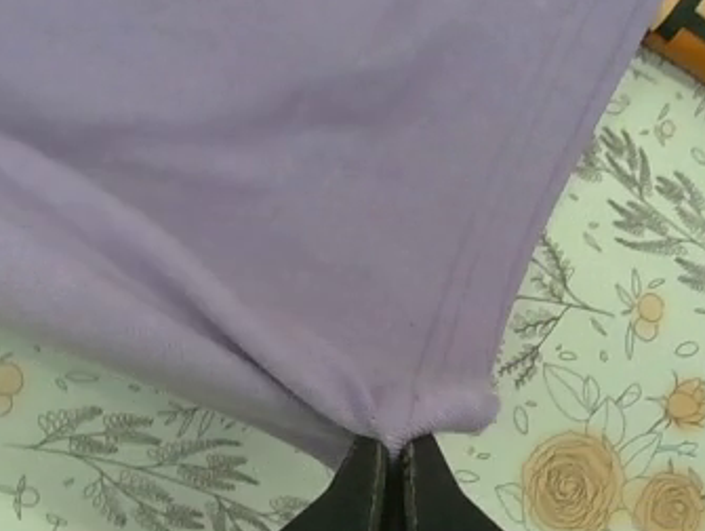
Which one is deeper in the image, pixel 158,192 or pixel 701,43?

Pixel 701,43.

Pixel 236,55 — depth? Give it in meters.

0.267 m.

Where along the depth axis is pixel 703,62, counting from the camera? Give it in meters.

0.296 m.

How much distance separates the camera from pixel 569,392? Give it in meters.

0.289 m.

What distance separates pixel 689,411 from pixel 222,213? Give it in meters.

0.183 m.

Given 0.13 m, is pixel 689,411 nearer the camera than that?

No.

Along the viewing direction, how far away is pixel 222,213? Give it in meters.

0.253 m.

